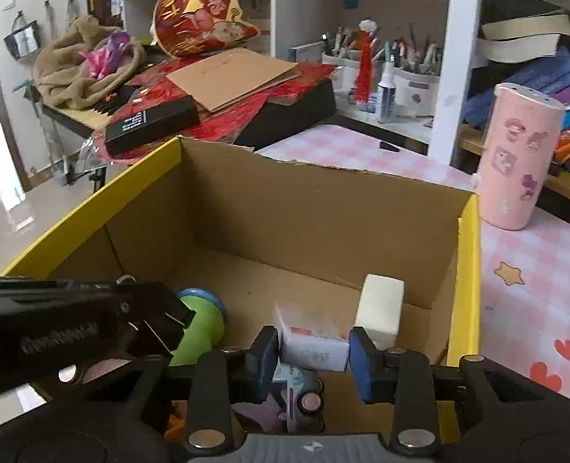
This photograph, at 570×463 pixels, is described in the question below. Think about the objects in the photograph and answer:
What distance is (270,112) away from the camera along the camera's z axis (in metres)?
0.55

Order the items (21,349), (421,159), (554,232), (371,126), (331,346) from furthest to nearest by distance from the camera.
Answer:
(371,126) > (421,159) > (554,232) > (331,346) > (21,349)

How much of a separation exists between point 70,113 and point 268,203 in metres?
0.78

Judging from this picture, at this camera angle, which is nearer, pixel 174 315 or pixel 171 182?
pixel 174 315

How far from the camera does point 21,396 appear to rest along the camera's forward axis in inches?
8.46

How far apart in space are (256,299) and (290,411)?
0.13 m

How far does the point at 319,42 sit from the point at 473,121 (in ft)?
1.45

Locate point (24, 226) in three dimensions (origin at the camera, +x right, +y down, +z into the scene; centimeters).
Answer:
(-159.5, -5.4, 174.9)

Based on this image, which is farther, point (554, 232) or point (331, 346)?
point (554, 232)

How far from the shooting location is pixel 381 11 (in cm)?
73.3

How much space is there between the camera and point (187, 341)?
8.76 inches

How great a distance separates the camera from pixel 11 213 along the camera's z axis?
73.95 inches

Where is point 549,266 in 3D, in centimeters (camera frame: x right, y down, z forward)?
(30.1, 3.6, 32.6)

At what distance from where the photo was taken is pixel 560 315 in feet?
0.89

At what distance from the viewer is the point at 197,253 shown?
1.149ft

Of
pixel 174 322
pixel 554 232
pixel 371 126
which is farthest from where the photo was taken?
pixel 371 126

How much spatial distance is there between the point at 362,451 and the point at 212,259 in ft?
0.99

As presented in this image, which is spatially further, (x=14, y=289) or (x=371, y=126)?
(x=371, y=126)

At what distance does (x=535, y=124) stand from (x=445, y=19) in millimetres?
508

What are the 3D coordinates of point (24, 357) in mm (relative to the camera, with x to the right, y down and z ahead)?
(-72, 33, 74)

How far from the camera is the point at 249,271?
331mm

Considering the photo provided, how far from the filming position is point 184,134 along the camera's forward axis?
0.53 m

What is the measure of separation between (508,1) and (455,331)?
55.4 centimetres
